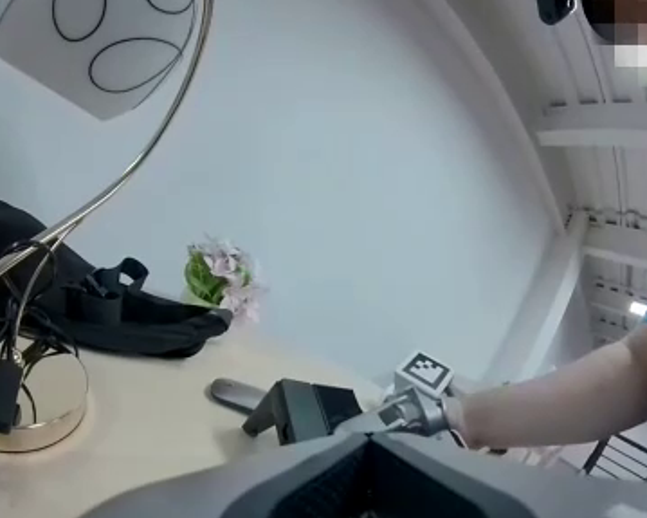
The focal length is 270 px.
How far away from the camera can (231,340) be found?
55.6cm

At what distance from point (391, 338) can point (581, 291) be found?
12.105ft

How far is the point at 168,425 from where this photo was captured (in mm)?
238

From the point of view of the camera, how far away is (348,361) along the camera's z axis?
1427 mm

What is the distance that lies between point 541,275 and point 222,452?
3132mm

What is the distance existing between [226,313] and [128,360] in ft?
0.48

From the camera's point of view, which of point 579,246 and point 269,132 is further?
point 579,246

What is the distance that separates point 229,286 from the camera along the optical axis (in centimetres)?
48.0

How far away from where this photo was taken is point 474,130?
59.87 inches

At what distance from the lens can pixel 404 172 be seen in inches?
53.59

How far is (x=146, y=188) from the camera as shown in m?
0.92

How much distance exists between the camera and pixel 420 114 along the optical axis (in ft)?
4.38

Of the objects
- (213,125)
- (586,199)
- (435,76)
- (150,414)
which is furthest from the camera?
(586,199)

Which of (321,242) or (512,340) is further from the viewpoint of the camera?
(512,340)

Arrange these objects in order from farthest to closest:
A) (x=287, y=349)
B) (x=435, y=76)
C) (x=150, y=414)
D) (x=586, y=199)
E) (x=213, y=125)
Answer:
(x=586, y=199) → (x=435, y=76) → (x=213, y=125) → (x=287, y=349) → (x=150, y=414)

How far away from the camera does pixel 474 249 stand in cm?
173.5

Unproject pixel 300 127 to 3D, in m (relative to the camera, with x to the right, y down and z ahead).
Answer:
(-0.103, -0.546, 1.109)

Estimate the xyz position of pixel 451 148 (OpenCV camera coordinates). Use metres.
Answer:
(0.724, -0.665, 1.465)

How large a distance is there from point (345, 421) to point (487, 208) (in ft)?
6.26

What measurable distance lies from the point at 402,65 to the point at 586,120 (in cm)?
135.9

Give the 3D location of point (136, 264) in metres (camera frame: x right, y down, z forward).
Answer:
(-0.344, 0.000, 0.462)

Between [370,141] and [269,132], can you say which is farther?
[370,141]

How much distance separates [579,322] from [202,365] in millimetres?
5339
